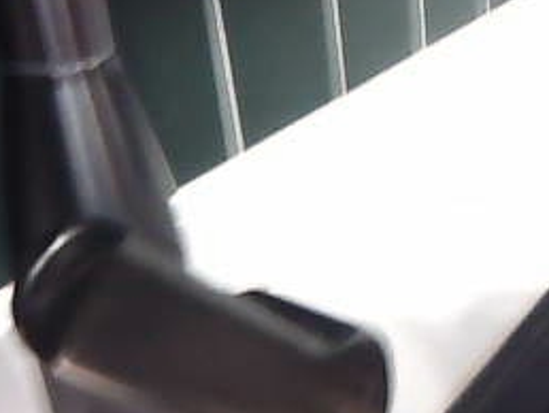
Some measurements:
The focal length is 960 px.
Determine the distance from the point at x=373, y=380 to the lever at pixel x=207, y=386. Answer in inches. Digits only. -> 2.3
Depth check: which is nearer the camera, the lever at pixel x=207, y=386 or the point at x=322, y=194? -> lever at pixel x=207, y=386
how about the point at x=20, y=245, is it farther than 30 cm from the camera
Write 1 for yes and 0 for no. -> 0
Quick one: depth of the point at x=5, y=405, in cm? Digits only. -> 30.9
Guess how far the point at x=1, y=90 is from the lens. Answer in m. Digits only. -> 0.223
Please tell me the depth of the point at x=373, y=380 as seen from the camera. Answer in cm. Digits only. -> 21.5
